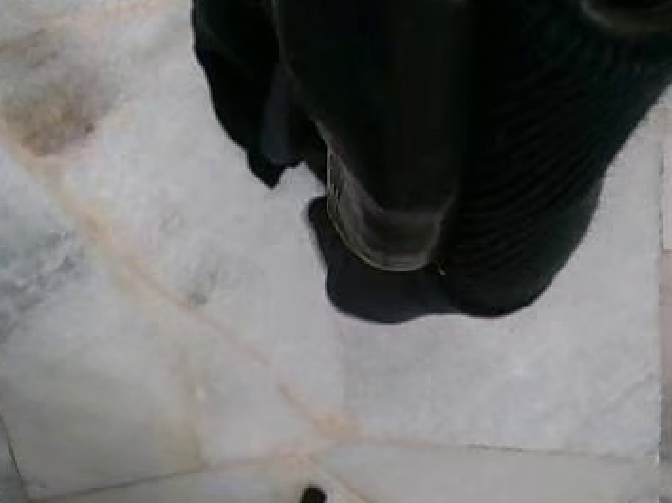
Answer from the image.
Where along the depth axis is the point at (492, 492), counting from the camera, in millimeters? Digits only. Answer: 765
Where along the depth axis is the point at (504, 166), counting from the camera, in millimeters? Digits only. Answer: 70
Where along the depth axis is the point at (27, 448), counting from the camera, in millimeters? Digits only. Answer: 707
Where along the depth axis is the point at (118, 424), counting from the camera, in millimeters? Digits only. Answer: 710
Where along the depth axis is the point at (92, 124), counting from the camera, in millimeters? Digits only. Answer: 661
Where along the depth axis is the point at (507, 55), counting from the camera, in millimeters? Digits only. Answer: 63
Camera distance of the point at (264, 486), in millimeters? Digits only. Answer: 738
